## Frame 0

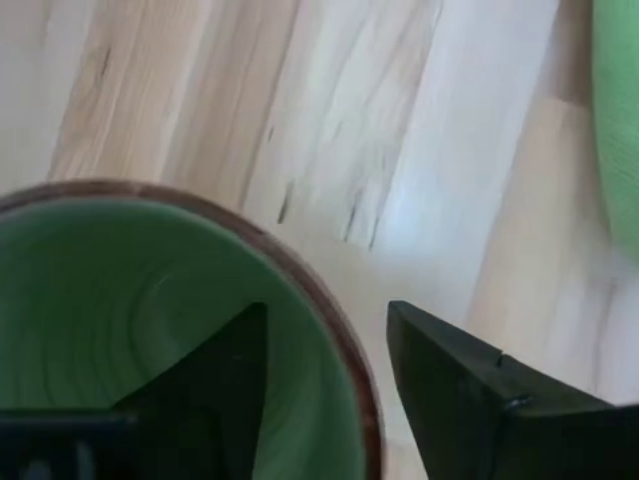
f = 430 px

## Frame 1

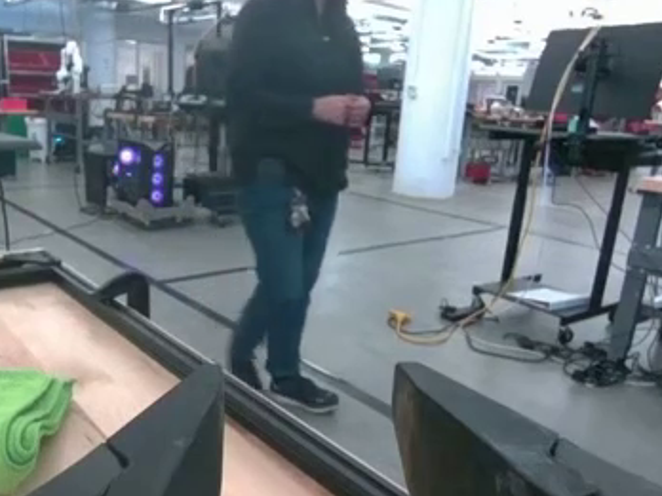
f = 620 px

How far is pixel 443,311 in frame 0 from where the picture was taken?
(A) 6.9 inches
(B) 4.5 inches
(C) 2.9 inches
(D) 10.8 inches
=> A
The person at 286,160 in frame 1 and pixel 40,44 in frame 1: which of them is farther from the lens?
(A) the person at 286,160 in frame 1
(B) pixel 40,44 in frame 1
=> B
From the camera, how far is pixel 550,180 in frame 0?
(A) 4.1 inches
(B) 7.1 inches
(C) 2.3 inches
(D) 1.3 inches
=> B
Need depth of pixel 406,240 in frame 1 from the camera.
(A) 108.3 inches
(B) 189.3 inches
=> B
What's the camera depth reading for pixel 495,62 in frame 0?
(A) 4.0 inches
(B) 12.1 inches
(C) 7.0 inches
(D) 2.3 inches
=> C
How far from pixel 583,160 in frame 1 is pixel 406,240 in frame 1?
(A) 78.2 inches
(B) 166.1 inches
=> A
